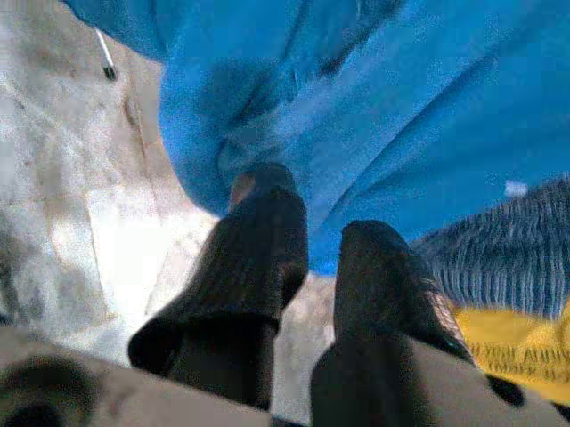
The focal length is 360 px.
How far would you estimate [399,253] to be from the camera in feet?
0.255

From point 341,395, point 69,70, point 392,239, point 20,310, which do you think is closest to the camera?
point 341,395

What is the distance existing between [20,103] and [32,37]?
0.230 meters

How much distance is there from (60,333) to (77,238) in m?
0.186

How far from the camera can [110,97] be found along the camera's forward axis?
92.4 cm

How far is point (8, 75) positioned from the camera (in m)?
0.865

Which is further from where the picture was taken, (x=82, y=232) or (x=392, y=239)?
(x=82, y=232)

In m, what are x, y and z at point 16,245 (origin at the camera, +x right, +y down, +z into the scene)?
(-0.528, 0.072, 0.696)

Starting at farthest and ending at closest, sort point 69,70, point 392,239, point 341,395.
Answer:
1. point 69,70
2. point 392,239
3. point 341,395

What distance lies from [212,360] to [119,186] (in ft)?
2.714

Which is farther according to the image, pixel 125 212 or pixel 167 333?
pixel 125 212

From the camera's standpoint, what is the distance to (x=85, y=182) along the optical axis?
0.791 meters

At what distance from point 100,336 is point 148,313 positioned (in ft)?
0.302

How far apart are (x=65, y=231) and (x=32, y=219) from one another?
0.071 meters

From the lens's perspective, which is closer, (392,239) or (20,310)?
(392,239)

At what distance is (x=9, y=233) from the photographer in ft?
2.301

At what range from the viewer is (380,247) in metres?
0.081

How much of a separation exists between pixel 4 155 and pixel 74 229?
23.7cm

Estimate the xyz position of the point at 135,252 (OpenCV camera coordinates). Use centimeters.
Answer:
(-31.6, 9.2, 75.0)

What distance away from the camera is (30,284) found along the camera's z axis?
2.219 feet

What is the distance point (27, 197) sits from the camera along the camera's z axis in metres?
0.747

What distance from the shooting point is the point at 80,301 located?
27.10 inches

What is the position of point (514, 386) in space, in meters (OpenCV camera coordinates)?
(0.042, 0.033, 0.065)
